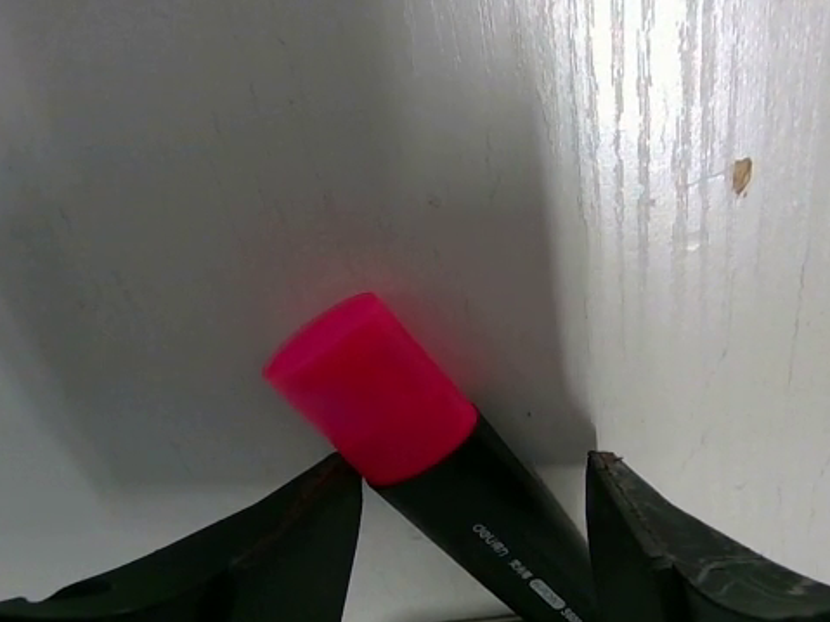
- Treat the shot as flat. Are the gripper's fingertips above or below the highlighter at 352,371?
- below
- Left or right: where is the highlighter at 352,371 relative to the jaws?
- left
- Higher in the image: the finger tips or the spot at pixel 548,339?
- the spot at pixel 548,339
